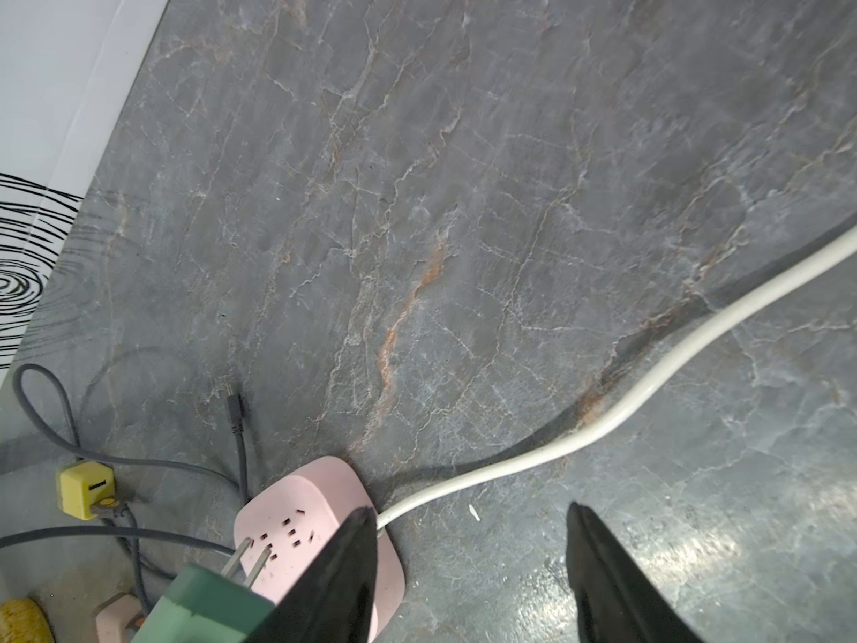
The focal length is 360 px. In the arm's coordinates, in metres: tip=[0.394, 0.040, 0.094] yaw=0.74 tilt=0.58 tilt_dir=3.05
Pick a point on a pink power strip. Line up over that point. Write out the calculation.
Pink power strip: pixel (295, 514)
Where the gripper would land: (545, 426)
Offset right in the picture: about -0.137 m
Offset up in the picture: about -0.059 m
Picture right, in the arm's axes = (cos(yaw), sin(yaw)) = (cos(0.74), sin(0.74)) = (0.738, 0.674)
Picture up, in the arm's axes = (-sin(yaw), cos(yaw)) = (-0.674, 0.738)
Move = offset right * picture right + offset up * picture up = -0.137 * (0.738, 0.674) + (-0.059) * (-0.674, 0.738) = (-0.061, -0.136) m
Target = tip + move = (0.394, 0.040) + (-0.061, -0.136) = (0.333, -0.096) m
Distance to move = sqrt((-0.061)^2 + (-0.136)^2) = 0.149 m
Lined up before the move (within 0.02 m)? 0.149 >= 0.02, so no
